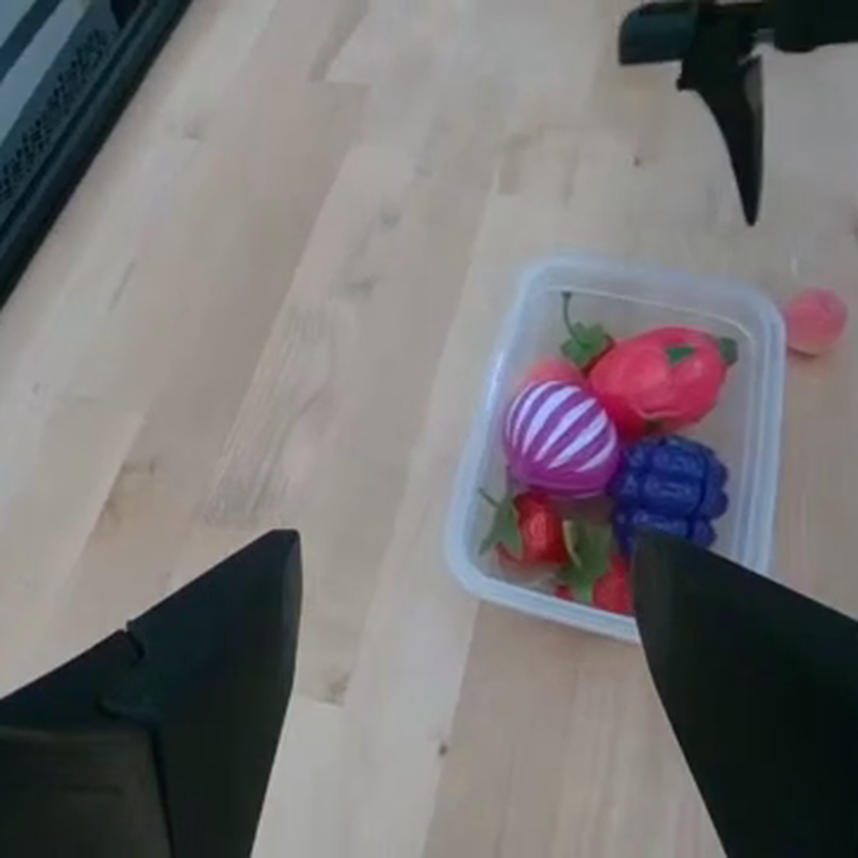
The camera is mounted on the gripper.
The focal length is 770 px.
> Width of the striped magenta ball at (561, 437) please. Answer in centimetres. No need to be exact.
5 cm wide.
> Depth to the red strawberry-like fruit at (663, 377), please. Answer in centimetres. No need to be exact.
34 cm, roughly.
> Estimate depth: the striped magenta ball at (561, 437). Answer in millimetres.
The camera is 324 mm from the striped magenta ball at (561, 437).
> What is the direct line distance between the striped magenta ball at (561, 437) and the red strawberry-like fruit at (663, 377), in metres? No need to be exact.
Around 0.06 m.
